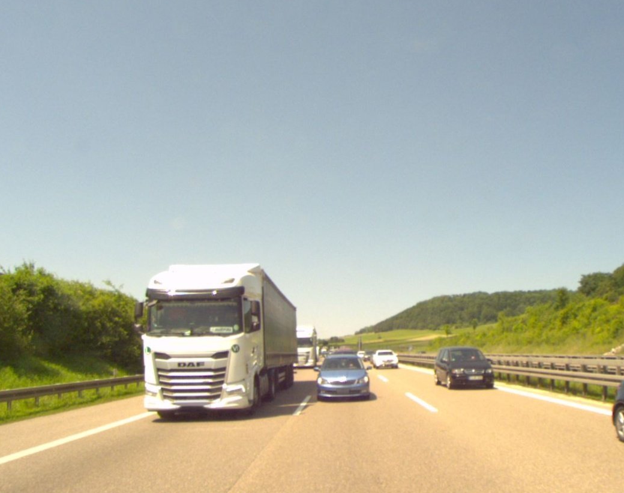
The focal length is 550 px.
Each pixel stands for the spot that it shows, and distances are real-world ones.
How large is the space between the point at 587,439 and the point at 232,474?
20.1 ft

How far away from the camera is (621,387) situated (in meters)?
8.15

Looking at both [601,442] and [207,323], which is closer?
[601,442]

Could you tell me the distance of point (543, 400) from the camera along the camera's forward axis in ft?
50.5

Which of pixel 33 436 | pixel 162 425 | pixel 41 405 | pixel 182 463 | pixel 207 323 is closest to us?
pixel 182 463

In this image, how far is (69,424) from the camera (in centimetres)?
1349

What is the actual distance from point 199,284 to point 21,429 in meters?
5.57

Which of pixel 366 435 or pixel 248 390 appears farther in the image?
pixel 248 390

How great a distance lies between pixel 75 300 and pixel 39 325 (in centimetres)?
291

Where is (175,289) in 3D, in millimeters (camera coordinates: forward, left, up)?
(12951, 3119, -1059)

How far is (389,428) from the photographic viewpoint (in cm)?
1090

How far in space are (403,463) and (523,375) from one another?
49.9 ft

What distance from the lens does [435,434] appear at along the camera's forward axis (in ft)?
33.1

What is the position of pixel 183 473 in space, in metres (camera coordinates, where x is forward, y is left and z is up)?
(7.42, 1.82, -3.22)

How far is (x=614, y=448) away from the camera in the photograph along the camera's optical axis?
798 centimetres

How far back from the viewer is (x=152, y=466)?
7.94 m

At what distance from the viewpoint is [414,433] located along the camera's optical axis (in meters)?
10.3

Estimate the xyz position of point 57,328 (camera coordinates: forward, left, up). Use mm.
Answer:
(26238, 11884, -3991)

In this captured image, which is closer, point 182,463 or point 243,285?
point 182,463

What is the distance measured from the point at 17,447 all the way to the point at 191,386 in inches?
142

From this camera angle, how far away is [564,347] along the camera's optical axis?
70.2 m

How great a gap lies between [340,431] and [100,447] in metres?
4.62

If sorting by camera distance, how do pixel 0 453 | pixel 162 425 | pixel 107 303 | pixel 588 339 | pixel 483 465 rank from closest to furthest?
pixel 483 465 → pixel 0 453 → pixel 162 425 → pixel 107 303 → pixel 588 339
